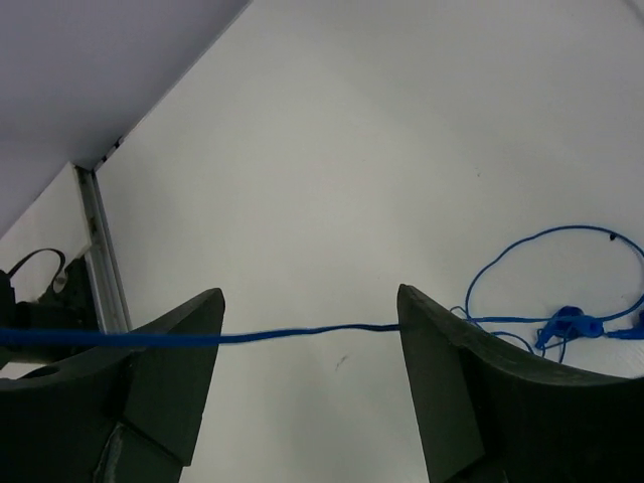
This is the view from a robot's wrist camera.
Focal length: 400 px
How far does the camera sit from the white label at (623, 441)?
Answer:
I can't see the white label here.
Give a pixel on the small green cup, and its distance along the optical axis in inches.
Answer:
I don't see the small green cup anywhere in the frame.
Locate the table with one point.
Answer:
(322, 221)
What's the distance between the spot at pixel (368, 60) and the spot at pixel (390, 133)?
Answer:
3.4 inches
